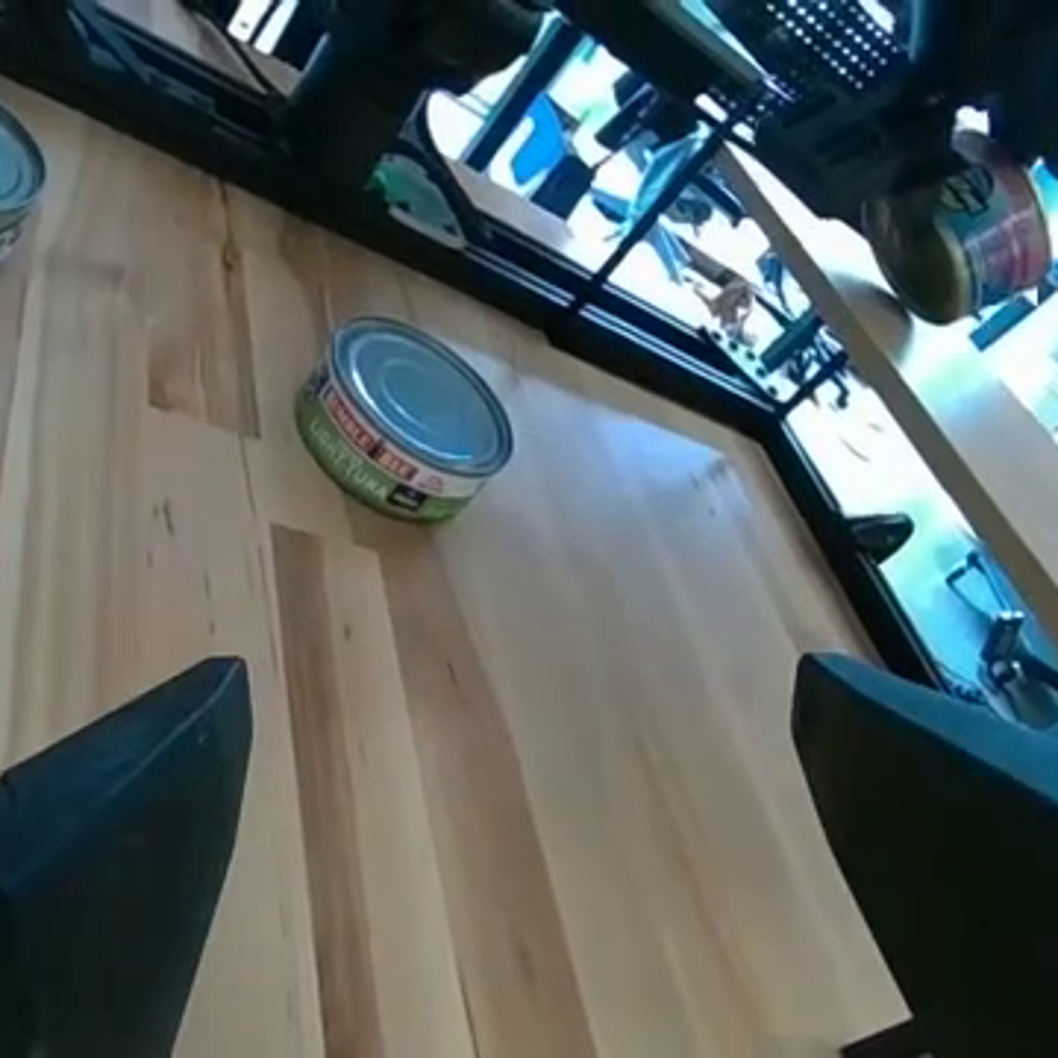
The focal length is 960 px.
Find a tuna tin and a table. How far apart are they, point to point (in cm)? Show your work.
Tuna tin: at (404, 421), depth ≈ 36.3 cm
Table: at (574, 677), depth ≈ 37.8 cm
Gap across the image ≈ 12.0 cm
Depth gap = 37.8 - 36.3 = 1.5 cm
Total distance = √(gap across the image² + depth gap²) = √(12.0² + 1.5²) = 12.1 cm
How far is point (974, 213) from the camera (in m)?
0.413
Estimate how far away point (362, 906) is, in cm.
25.7
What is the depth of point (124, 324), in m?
0.356
